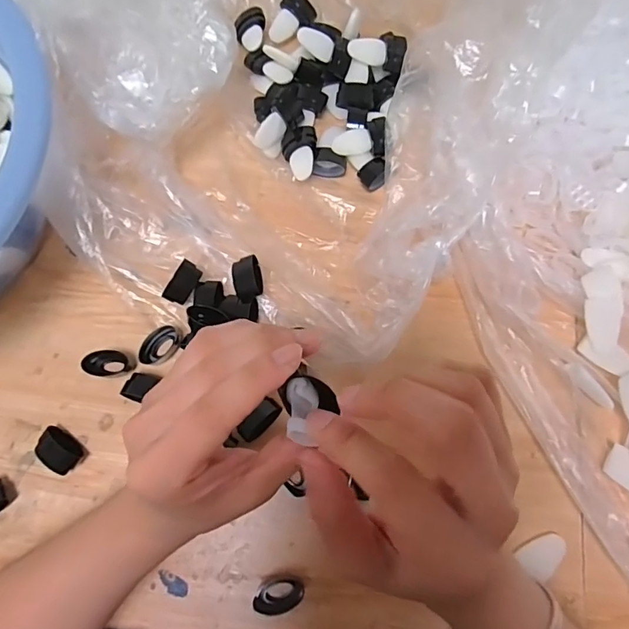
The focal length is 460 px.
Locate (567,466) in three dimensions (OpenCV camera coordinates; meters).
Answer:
(0.184, 0.110, 0.327)

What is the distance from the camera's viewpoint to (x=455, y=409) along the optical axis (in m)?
0.149

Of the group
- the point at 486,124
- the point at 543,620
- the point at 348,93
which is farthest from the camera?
the point at 348,93

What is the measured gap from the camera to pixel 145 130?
34.1cm

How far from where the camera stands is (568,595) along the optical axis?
0.310 m

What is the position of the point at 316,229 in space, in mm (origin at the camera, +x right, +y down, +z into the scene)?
(3, -73, 390)

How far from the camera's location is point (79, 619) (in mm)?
244

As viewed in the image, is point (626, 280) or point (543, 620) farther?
point (626, 280)

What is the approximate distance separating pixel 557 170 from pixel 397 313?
191 mm

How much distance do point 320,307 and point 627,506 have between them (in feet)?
0.866

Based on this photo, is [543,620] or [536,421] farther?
[536,421]

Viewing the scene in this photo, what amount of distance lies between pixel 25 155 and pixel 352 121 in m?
0.250

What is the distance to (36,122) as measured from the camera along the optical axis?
0.296 m

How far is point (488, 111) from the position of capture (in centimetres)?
35.1

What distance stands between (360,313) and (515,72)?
0.221 meters

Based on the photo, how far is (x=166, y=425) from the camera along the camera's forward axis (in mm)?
189

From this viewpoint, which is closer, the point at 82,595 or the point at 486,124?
the point at 82,595

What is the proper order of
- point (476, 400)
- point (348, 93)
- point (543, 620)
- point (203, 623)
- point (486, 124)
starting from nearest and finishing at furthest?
point (476, 400)
point (543, 620)
point (203, 623)
point (486, 124)
point (348, 93)

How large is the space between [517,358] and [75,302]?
0.354 meters

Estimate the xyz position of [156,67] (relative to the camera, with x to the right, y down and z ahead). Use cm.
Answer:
(-12.5, -19.6, 36.8)

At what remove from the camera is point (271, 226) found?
389 mm

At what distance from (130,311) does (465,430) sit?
0.962 ft

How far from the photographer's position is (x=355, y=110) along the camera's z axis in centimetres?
40.5
